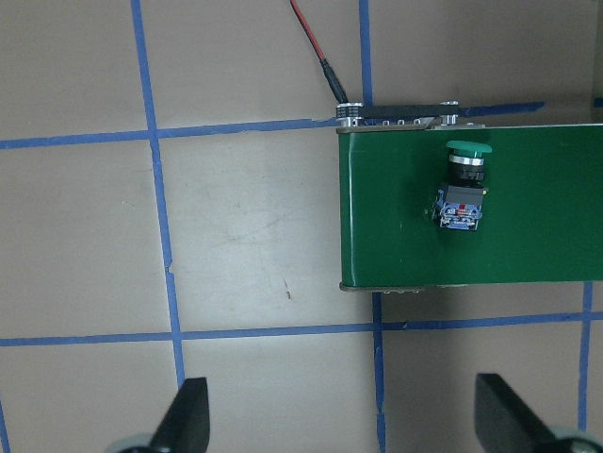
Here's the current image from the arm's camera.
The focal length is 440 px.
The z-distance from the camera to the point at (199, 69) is 47.1 centimeters.
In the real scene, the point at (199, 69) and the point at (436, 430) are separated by 50.6 centimeters, point to point.
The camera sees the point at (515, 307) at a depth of 50.4 centimeters.
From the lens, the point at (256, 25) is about 46.1 centimeters away.
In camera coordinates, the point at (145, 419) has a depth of 54.8 centimeters.
